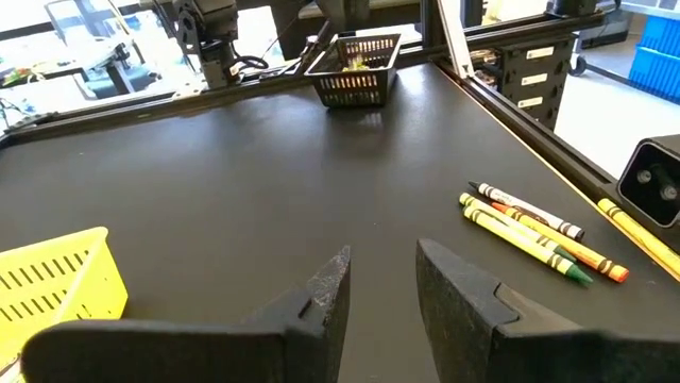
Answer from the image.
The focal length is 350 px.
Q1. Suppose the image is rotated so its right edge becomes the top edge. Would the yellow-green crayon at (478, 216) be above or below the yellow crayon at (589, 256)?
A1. Below.

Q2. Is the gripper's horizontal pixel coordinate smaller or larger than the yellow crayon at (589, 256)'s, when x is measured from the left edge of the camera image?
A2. Smaller.

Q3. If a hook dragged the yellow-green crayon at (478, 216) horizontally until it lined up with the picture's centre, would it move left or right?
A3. Left.

